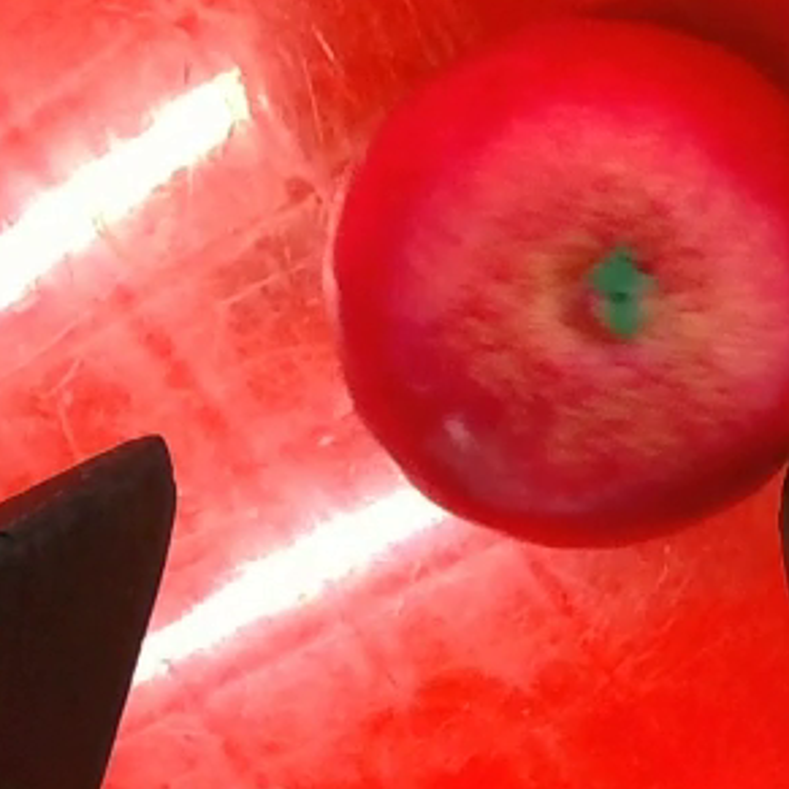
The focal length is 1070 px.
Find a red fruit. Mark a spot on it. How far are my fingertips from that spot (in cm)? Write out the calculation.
Where the fingertips would meet: at (468, 471), depth ≈ 14.9 cm
Red fruit: at (589, 261), depth ≈ 14.6 cm
Forward = object depth − fingertip depth = 14.6 − 14.9 = -0.3 cm
Right of the fingertips ≈ 1.7 cm
Down from the fingertips ≈ -2.9 cm
Straight-line distance = √(forward² + right² + down²) = √((-0.3)² + 1.7² + (-2.9)²) = 3.4 cm
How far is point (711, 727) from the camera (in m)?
0.223
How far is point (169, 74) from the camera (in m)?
0.193
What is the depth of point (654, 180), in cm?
14.5
